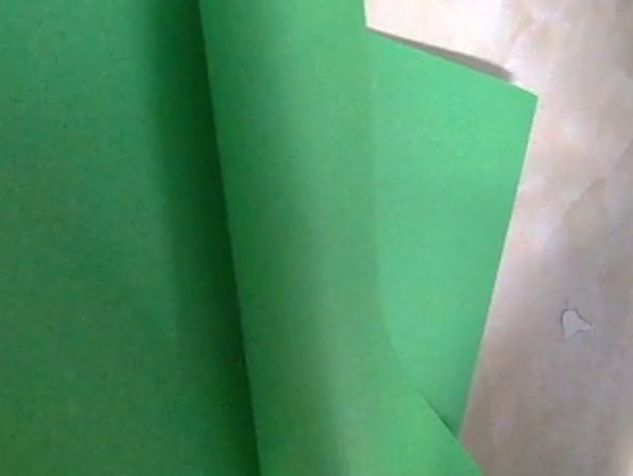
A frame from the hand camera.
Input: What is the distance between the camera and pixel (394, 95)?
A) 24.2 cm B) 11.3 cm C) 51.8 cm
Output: B
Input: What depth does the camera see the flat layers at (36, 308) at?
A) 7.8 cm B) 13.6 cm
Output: A
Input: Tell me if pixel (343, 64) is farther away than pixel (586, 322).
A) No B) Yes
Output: A
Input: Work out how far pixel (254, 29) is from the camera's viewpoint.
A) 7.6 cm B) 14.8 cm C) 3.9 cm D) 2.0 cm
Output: A
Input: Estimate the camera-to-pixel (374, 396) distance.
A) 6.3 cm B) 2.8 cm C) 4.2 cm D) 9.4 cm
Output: D
